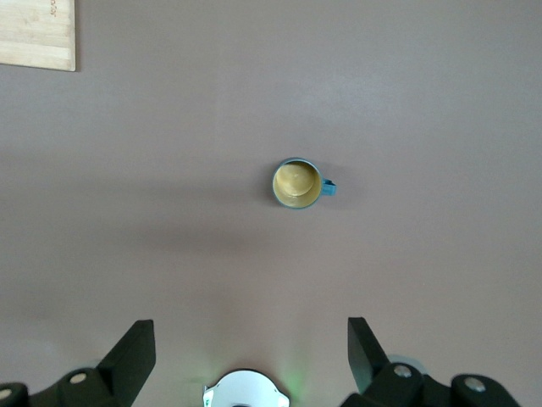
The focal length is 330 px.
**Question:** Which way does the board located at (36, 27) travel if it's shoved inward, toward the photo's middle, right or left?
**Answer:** Right

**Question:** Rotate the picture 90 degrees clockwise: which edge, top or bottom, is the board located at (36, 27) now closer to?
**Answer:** Top

